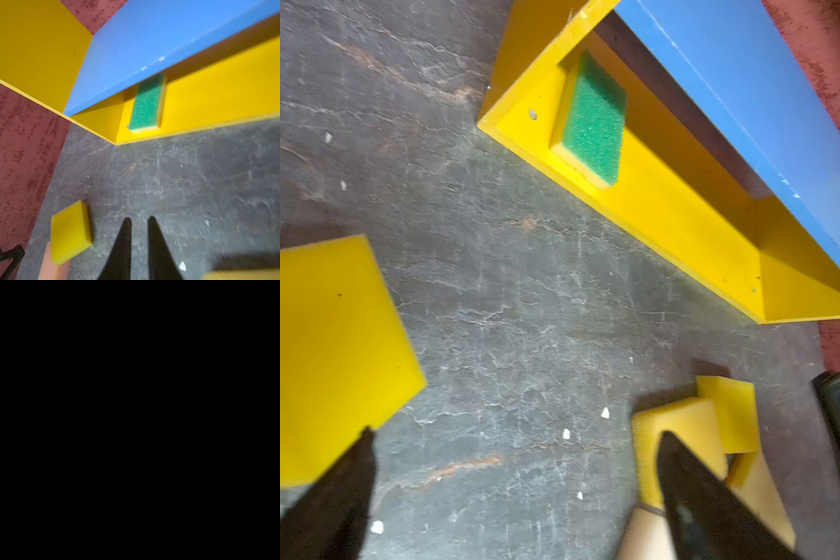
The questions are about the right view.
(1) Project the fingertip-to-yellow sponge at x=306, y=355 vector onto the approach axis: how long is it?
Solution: 2 inches
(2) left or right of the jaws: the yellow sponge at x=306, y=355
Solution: Left
